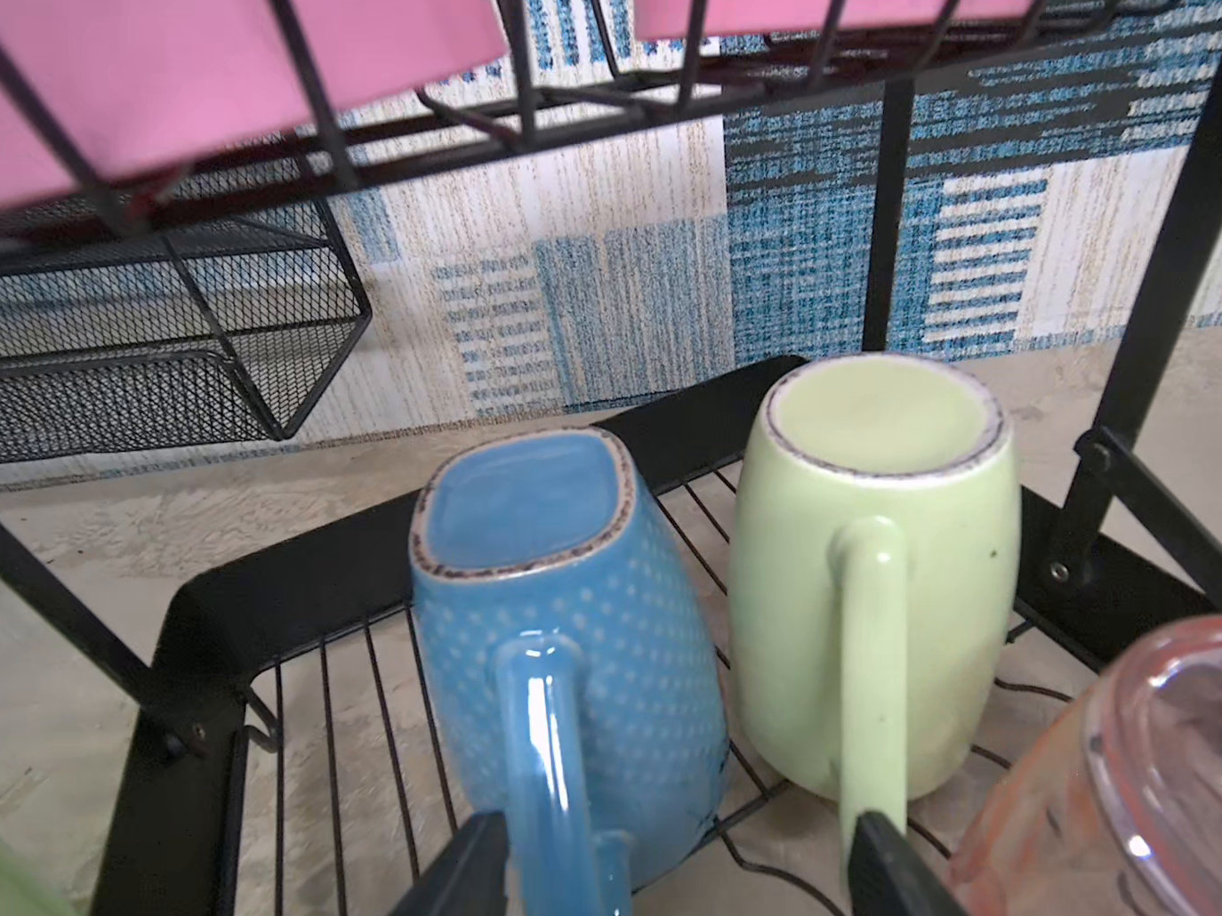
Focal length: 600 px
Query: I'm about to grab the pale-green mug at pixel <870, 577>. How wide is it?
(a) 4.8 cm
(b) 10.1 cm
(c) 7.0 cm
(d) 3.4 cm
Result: (c) 7.0 cm
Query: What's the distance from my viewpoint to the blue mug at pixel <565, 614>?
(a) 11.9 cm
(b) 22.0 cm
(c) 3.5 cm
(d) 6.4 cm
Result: (a) 11.9 cm
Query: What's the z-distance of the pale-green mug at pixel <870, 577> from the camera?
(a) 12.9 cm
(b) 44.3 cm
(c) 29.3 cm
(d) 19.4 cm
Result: (a) 12.9 cm
